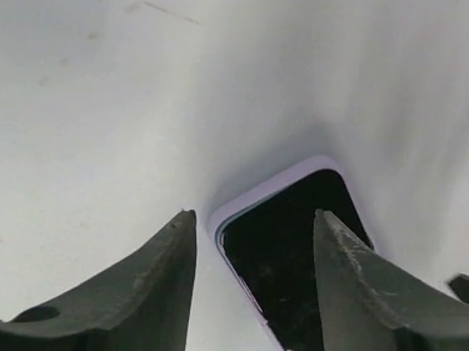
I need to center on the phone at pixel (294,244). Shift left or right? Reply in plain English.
For alignment with the phone at pixel (294,244), the direction of travel is right.
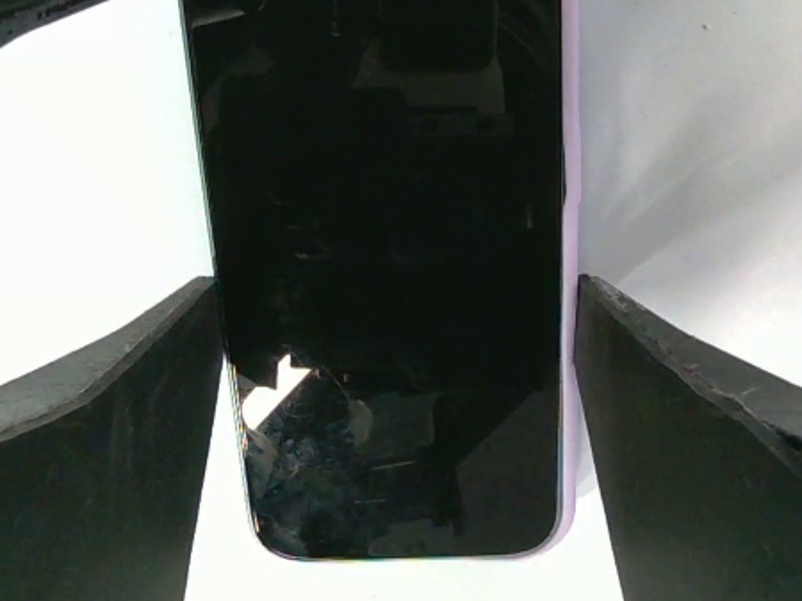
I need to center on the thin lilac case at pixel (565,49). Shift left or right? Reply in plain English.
For alignment with the thin lilac case at pixel (565,49), the direction of travel is right.
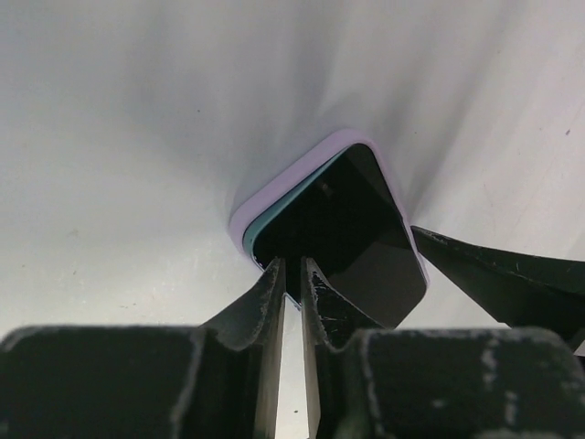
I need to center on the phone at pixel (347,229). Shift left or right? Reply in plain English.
For alignment with the phone at pixel (347,229), the direction of travel is right.
